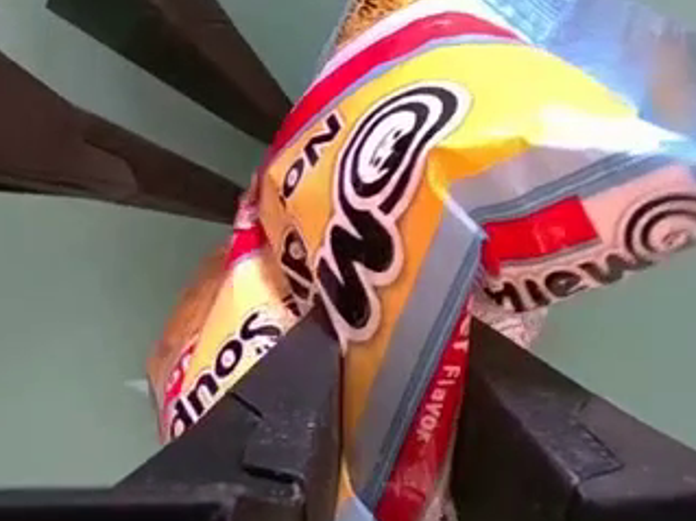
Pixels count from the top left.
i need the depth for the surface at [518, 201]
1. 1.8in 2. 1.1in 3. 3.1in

3

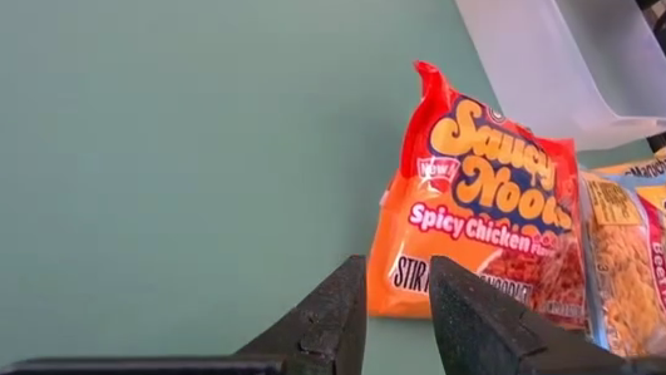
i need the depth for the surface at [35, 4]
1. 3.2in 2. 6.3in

2

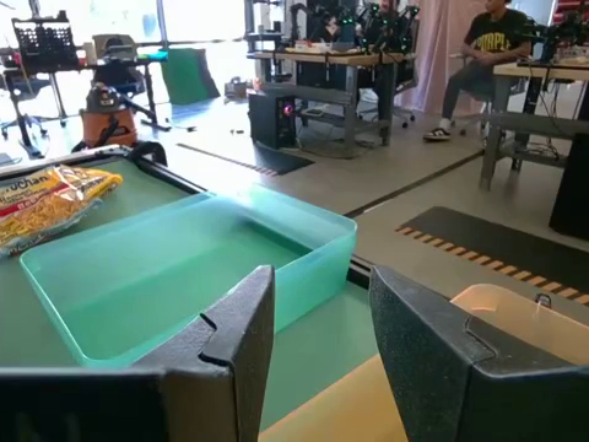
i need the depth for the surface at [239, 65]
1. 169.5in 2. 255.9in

1

